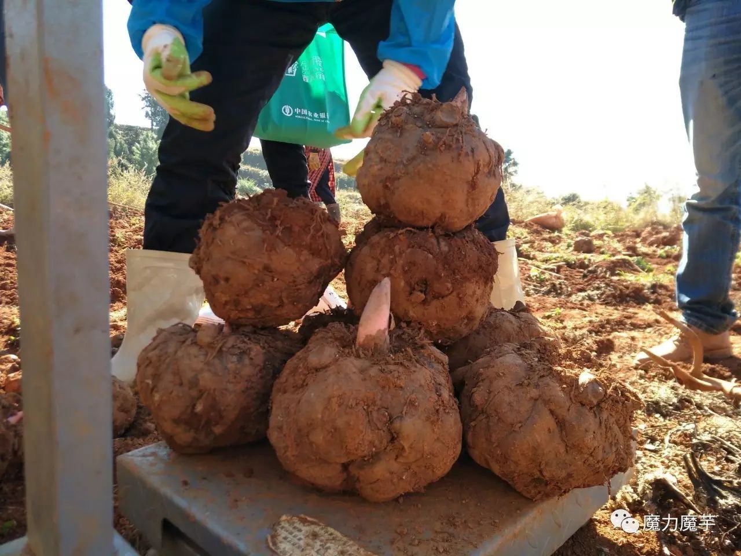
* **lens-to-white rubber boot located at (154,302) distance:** 147.2 centimetres.
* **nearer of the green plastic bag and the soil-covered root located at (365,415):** The soil-covered root.
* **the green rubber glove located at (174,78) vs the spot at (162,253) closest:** The green rubber glove located at (174,78).
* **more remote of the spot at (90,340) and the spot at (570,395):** The spot at (570,395).
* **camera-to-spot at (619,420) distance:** 103.2 centimetres.
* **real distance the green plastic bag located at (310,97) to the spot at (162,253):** 56.9 centimetres.
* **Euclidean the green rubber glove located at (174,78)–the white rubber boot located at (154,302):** 43.4 centimetres.
